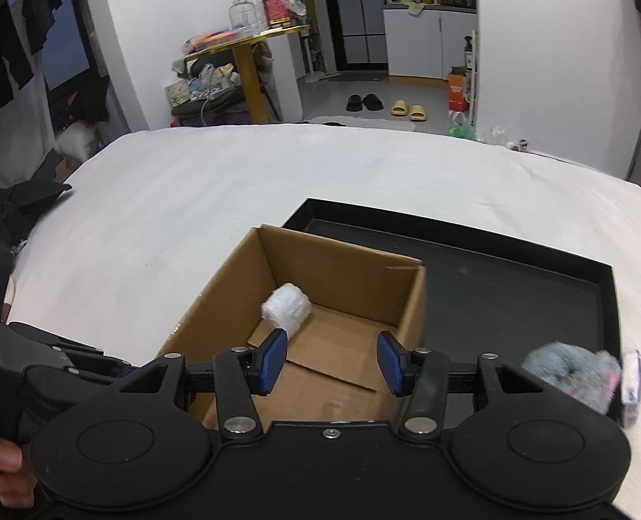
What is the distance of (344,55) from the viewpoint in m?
2.71

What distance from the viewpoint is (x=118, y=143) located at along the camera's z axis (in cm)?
102.6

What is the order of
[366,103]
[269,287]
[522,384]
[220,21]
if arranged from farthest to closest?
[366,103], [220,21], [269,287], [522,384]

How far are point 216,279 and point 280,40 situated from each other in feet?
5.89

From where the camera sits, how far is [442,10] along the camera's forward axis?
162.9cm

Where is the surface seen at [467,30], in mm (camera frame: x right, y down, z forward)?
(1089, -1749, 1649)

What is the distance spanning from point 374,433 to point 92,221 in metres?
0.79

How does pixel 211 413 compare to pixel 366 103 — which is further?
pixel 366 103

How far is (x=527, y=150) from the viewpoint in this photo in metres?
1.16

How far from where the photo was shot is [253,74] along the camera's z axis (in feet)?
3.52

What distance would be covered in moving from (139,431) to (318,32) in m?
3.39

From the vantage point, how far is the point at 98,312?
0.38 metres

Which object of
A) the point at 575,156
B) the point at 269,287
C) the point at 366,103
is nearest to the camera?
the point at 269,287

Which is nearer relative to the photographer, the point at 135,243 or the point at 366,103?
the point at 135,243

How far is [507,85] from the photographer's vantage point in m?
1.03

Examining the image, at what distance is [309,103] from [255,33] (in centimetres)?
132.9

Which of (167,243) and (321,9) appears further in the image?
(321,9)

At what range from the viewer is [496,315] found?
0.28 meters

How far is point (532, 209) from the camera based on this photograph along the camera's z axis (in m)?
0.38

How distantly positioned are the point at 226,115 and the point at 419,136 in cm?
110.2

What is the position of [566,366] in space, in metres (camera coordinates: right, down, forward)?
(0.184, 0.081, 0.167)

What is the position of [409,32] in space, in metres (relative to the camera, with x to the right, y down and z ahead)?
(0.689, -1.829, 1.896)

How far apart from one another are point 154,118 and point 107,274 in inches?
53.18
